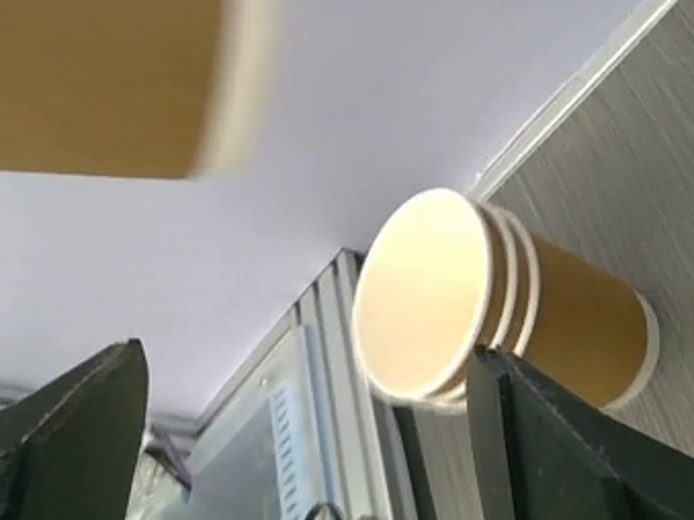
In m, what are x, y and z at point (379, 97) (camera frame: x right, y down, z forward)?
(0.021, -0.106, 0.526)

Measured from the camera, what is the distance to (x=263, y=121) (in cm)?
52.9

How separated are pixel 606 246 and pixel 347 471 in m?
0.24

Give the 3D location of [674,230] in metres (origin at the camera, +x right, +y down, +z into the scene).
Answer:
(0.149, -0.014, 0.369)

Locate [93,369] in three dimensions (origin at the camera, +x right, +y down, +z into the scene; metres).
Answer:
(-0.040, 0.017, 0.123)

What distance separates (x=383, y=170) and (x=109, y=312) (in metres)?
0.26

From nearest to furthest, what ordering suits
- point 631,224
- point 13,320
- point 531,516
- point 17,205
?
1. point 531,516
2. point 631,224
3. point 17,205
4. point 13,320

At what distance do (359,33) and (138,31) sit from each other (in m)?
0.32

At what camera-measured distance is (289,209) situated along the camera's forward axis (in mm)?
595

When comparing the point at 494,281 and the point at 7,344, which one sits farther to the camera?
the point at 7,344

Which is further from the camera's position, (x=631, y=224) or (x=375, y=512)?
(x=375, y=512)

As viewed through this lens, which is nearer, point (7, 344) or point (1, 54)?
point (1, 54)

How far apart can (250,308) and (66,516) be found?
1.897ft

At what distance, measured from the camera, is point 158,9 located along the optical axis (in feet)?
0.59

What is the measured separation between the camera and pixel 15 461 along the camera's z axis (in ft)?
0.29

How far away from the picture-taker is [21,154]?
0.19 meters

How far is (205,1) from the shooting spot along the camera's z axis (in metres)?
0.18

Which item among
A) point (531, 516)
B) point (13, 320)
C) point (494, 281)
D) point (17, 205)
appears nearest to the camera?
point (531, 516)

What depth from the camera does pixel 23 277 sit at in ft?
2.02

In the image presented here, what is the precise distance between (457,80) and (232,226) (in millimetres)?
198

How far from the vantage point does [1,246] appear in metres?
0.59

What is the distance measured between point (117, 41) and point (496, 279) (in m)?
0.17

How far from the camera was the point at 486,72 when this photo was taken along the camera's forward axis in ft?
1.70
